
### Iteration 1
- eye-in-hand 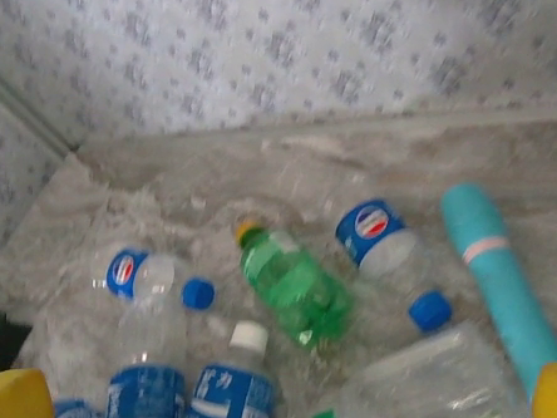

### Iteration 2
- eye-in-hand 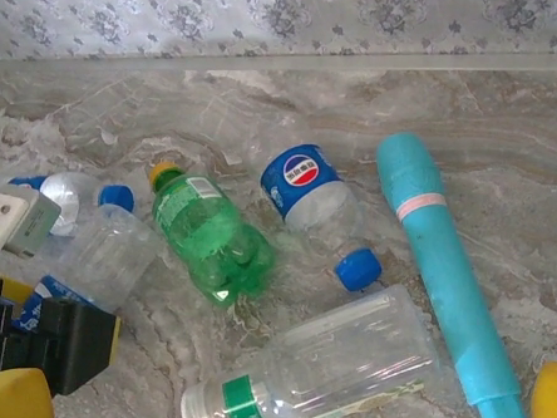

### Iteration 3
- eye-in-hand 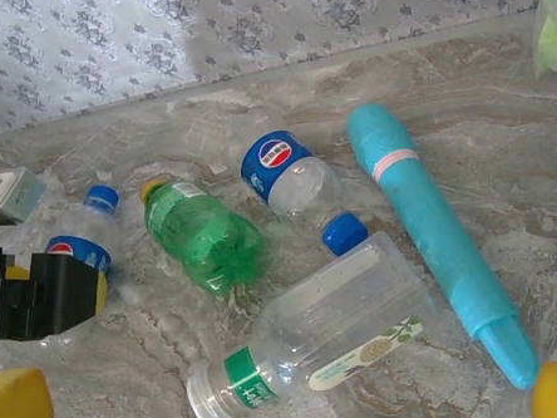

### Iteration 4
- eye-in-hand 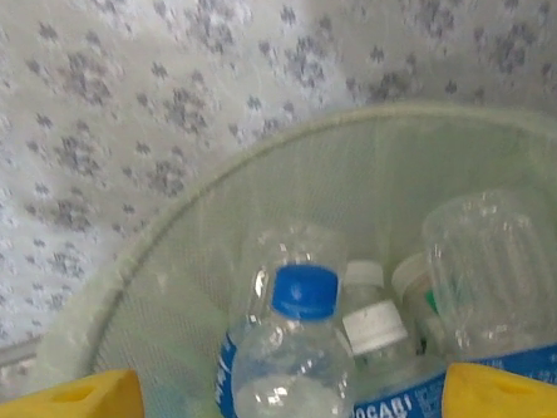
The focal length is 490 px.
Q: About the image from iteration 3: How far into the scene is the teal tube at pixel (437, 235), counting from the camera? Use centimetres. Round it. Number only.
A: 32
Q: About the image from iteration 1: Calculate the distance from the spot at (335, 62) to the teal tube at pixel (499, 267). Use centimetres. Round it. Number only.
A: 29
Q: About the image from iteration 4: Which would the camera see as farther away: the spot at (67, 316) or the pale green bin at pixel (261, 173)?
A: pale green bin at pixel (261, 173)
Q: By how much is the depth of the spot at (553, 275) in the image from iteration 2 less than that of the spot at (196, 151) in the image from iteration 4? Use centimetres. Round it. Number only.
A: 14
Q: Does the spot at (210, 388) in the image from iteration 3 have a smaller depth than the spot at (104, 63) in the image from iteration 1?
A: yes
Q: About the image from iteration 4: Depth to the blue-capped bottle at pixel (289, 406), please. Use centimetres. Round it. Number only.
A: 22
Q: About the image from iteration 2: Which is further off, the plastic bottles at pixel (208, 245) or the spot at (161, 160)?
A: spot at (161, 160)
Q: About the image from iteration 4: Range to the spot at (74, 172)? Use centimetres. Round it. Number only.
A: 48
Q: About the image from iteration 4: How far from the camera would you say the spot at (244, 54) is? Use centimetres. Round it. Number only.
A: 41
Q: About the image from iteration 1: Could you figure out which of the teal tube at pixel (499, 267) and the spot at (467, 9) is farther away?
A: spot at (467, 9)
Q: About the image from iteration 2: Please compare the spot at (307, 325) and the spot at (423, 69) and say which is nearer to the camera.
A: spot at (307, 325)
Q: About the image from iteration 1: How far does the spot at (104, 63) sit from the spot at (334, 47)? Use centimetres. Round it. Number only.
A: 33
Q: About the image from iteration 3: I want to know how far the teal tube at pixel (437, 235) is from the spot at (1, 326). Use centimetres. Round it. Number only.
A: 30
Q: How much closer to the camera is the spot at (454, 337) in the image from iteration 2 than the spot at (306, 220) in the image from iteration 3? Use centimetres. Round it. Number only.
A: 9
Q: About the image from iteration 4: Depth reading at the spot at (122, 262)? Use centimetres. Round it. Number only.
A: 26
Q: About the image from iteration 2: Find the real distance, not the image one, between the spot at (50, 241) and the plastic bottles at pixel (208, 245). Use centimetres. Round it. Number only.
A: 22
